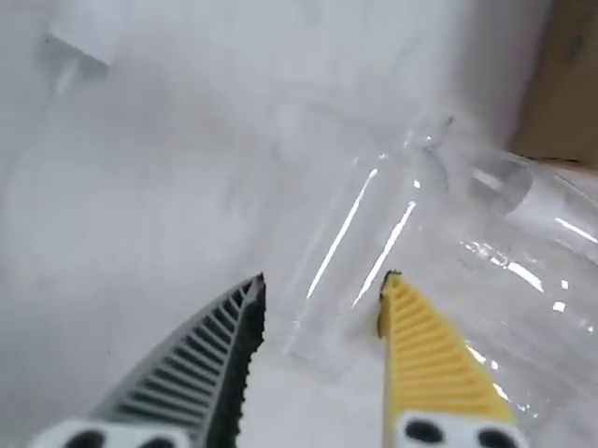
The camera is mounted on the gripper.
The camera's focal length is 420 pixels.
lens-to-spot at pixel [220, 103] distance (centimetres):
18
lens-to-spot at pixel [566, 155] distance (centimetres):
14
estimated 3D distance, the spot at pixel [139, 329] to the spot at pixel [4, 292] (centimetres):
6
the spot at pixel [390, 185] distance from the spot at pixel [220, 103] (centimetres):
8
